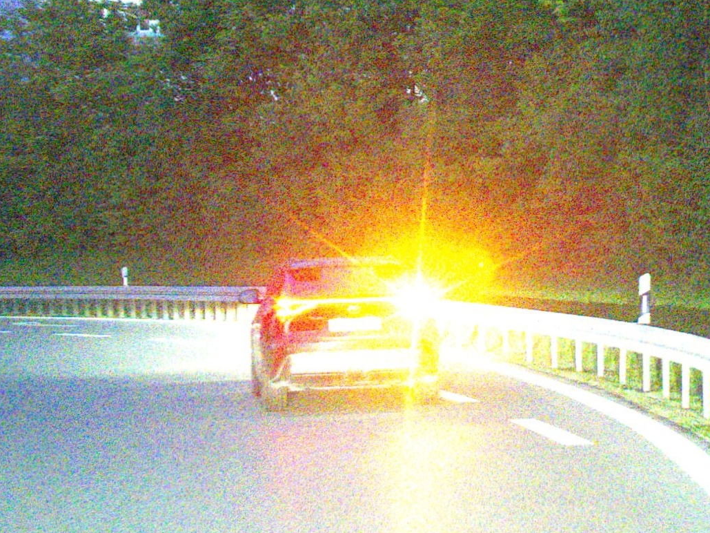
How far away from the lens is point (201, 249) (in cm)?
6015

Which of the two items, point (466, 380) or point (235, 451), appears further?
point (466, 380)

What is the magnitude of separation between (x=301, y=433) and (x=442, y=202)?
93.5 ft

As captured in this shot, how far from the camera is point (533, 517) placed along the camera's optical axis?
14.4m

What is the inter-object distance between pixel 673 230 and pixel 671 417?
17310 millimetres

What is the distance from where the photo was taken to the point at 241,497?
15668 mm

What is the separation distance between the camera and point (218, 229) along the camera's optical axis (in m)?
61.8

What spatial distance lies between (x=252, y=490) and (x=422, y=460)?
242cm

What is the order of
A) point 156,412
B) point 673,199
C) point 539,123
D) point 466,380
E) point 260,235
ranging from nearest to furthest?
point 156,412 < point 466,380 < point 673,199 < point 539,123 < point 260,235

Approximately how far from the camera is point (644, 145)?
39.3 m

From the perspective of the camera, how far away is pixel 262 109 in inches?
2325

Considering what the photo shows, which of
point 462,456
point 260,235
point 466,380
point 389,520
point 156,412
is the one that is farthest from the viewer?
point 260,235

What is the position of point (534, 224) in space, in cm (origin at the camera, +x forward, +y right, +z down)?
(4632, 352, -81)

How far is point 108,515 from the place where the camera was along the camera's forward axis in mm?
14717

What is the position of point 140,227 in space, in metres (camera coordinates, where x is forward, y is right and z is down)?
(64.09, -5.78, -1.04)

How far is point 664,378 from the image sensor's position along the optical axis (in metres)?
28.5

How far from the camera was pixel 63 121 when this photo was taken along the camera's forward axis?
2674 inches

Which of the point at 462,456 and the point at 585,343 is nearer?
the point at 462,456

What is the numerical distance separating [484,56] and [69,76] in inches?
783

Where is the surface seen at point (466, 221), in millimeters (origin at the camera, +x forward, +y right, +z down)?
(49330, 2332, -920)

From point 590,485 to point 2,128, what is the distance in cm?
5505

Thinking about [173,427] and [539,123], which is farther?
[539,123]

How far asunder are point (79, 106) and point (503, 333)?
30341 millimetres
